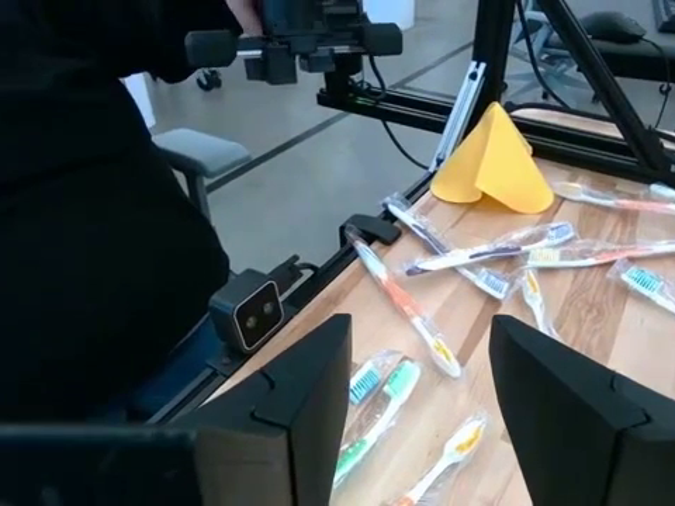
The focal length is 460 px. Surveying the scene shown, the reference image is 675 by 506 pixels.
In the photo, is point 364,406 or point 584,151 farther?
point 584,151

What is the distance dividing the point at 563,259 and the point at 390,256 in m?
0.16

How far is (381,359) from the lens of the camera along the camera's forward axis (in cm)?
34.4

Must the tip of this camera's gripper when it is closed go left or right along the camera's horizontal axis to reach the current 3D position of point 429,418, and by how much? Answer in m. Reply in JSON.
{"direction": "right", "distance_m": 0.042}

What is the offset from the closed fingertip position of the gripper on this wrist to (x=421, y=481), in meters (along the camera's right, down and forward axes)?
(0.030, 0.118, 0.162)

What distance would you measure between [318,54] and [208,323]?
1.474 feet

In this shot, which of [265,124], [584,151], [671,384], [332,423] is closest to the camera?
[332,423]

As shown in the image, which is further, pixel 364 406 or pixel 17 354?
pixel 17 354

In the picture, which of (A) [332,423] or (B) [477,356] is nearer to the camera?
(A) [332,423]

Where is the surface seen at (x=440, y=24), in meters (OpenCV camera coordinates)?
(1.038, -2.286, 4.483)

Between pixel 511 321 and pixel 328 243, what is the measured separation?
5.895 ft

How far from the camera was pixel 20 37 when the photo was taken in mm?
490

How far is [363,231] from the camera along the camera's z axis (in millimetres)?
464

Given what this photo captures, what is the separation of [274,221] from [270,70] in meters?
1.65

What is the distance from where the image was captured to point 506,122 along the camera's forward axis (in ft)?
1.60

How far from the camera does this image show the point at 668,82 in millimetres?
754

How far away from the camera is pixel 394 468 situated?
0.909ft

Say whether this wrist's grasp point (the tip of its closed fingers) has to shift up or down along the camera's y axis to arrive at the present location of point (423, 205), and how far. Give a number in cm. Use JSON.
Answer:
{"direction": "up", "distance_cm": 7.2}

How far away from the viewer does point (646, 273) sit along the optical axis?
0.39m

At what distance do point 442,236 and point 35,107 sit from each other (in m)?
0.43

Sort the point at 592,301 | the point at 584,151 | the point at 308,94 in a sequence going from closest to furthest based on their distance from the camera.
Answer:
the point at 592,301, the point at 584,151, the point at 308,94

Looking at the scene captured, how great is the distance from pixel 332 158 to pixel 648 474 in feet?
8.32

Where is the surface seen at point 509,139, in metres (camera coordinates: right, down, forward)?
(0.188, -0.124, 0.483)

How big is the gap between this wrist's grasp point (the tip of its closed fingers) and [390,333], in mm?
261

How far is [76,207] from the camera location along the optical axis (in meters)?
0.52

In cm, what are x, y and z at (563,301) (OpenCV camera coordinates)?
(19.4, 4.2, 37.6)

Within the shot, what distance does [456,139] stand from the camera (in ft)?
1.83
